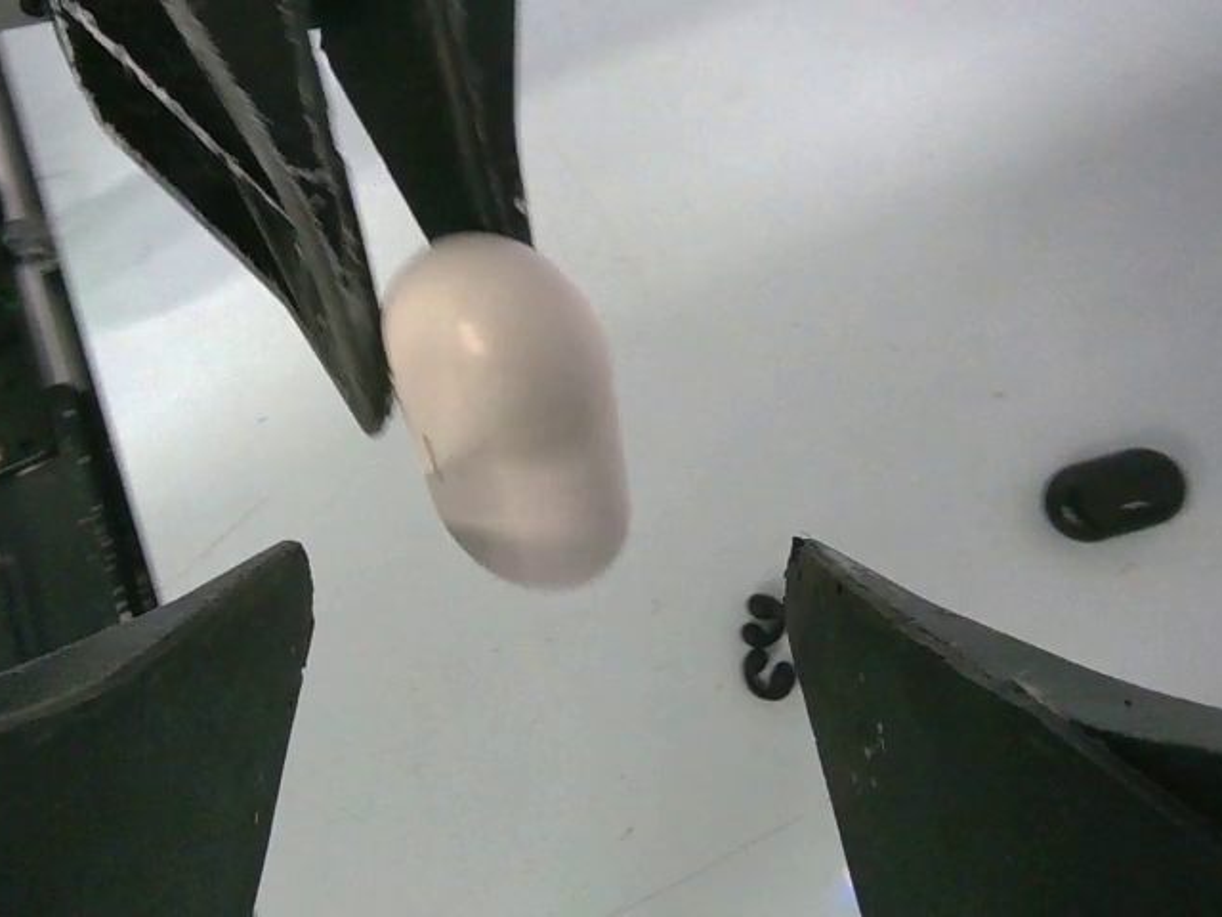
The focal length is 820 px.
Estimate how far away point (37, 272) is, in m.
0.49
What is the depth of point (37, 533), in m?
0.45
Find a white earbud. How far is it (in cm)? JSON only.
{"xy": [491, 325], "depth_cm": 11.8}
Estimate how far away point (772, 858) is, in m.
0.39
